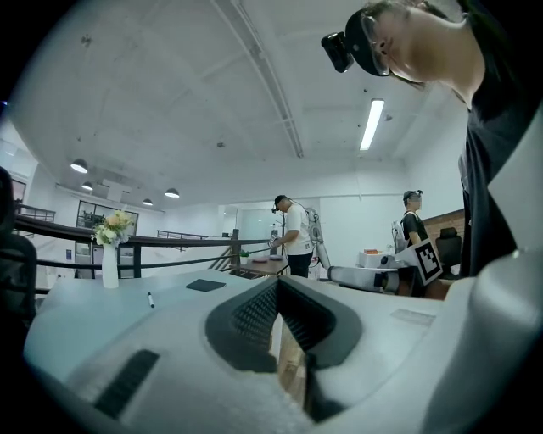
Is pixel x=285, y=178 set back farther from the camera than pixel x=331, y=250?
Yep
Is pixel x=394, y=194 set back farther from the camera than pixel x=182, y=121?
Yep
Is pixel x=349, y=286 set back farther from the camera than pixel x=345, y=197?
Nope
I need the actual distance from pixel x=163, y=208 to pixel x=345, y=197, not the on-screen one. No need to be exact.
7.4 m
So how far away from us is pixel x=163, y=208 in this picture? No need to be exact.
4.9 m
